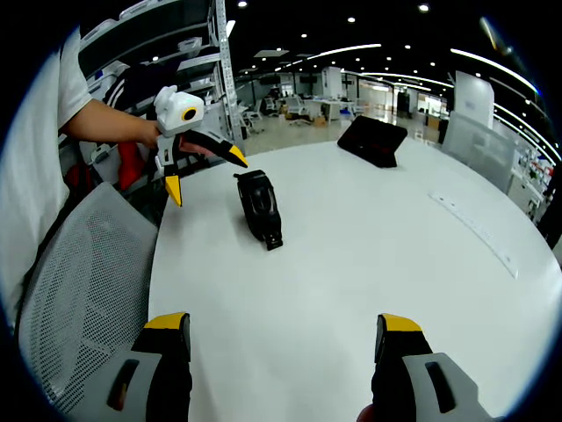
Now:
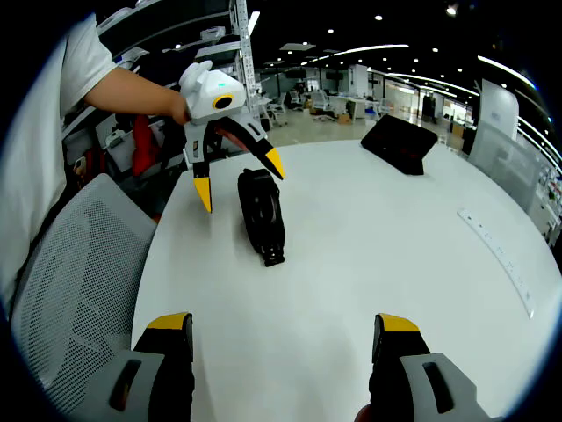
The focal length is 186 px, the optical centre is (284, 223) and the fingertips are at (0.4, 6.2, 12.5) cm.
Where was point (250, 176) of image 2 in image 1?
[249, 175]
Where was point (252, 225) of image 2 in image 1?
[252, 216]
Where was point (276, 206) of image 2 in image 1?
[272, 198]
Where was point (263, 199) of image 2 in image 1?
[263, 192]
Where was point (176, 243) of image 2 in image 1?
[181, 243]
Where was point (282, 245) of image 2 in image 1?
[279, 231]
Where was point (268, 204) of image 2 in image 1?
[266, 197]
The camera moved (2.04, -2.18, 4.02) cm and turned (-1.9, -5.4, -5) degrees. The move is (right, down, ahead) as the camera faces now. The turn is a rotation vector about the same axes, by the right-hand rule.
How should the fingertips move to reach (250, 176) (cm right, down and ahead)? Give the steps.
Same point in image 1: (249, 175)
Lens distortion: small
With the camera's turn undone = (249, 175) rotated by (1.9, 5.4, 5) degrees = (271, 167)
Parallax in x = 271 - 250 = 21 px
Pixels from centre = 271 - 284 = -13 px
Depth = (focal length × move right - pixels from centre × move ahead) / parallax = (186 × 2.04 - (-13) × 4.02) / 21 = (379.44 - (-52.26)) / 21 = 431.7 / 21 = 20.6 cm
Right of the camera = (x - centre x) × depth / focal length = (250 - 284) × 20.6 / 186 = -3.8 cm
Down from the camera = (y - centre y) × depth / focal length = (176 - 223) × 20.6 / 186 = -5.2 cm
From the fingertips = (right, down, depth) - fingertips = (-3.8, -5.2, 20.6) - (0.4, 6.2, 12.5) = (-4.2, -11.4, 8.1) cm
Would the fingertips close on that exact spot? no
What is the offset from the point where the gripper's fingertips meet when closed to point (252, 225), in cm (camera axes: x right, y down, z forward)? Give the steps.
Same point in image 1: (252, 216)
Lens distortion: small
With the camera's turn undone = (252, 216) rotated by (1.9, 5.4, 5) degrees = (271, 208)
Parallax in x = 271 - 252 = 19 px
Pixels from centre = 271 - 284 = -13 px
Depth = (focal length × move right - pixels from centre × move ahead) / parallax = (186 × 2.04 - (-13) × 4.02) / 19 = (379.44 - (-52.26)) / 19 = 431.7 / 19 = 22.7 cm
Right of the camera = (x - centre x) × depth / focal length = (252 - 284) × 22.7 / 186 = -3.9 cm
Down from the camera = (y - centre y) × depth / focal length = (225 - 223) × 22.7 / 186 = 0.2 cm
From the fingertips = (right, down, depth) - fingertips = (-3.9, 0.2, 22.7) - (0.4, 6.2, 12.5) = (-4.3, -6.0, 10.2) cm
Would the fingertips close on that exact spot? no
